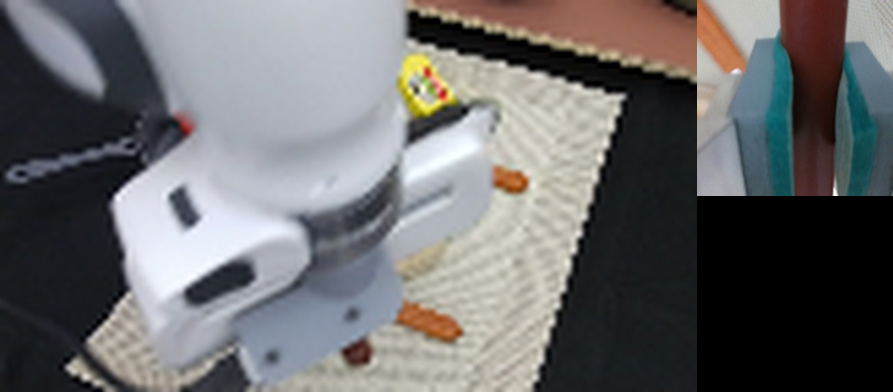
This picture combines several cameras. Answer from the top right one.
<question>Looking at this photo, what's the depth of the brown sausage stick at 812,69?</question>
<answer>7.5 centimeters</answer>
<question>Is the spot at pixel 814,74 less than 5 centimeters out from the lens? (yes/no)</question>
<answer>no</answer>
